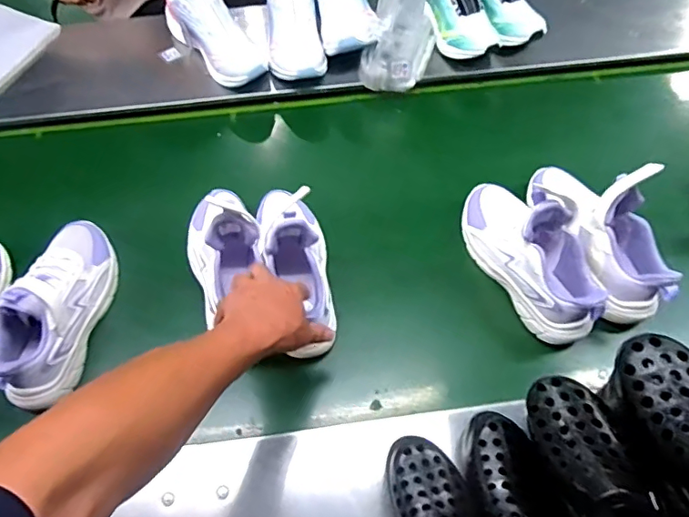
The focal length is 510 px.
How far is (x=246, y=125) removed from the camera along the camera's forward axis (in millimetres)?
880

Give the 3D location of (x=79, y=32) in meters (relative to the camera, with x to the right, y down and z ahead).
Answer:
(-0.521, -0.445, 0.985)

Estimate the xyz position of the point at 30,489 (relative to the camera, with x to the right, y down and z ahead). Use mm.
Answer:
(-167, 123, 265)

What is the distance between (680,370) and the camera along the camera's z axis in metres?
0.473

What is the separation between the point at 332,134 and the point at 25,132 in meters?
0.526

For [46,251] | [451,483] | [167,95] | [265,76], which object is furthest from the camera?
[167,95]

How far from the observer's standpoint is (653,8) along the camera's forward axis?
1.019 m

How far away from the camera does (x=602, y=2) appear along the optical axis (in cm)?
101.9

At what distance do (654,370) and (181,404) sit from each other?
0.413 metres

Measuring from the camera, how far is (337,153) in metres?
0.890

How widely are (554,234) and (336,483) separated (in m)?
0.425

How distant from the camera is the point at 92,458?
299 mm

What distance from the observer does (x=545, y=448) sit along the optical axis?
1.571 ft

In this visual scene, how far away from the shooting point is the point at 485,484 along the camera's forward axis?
518mm

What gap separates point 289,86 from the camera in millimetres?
903

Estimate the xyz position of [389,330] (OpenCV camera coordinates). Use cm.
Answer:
(6.5, 10.7, 76.3)

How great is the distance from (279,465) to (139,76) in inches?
38.10

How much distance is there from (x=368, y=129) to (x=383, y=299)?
320 millimetres

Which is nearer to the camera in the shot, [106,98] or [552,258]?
[552,258]

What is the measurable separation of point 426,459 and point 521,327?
28.9cm

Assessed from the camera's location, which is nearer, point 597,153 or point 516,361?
point 516,361

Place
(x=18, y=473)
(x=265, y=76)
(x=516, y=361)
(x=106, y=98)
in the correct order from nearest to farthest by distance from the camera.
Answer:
(x=18, y=473) → (x=516, y=361) → (x=265, y=76) → (x=106, y=98)

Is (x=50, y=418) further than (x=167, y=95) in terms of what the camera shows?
No
